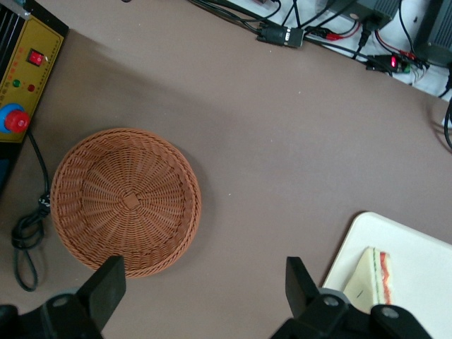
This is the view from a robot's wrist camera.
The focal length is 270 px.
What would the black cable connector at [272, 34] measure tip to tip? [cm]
8.5 cm

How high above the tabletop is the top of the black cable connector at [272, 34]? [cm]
2.1 cm

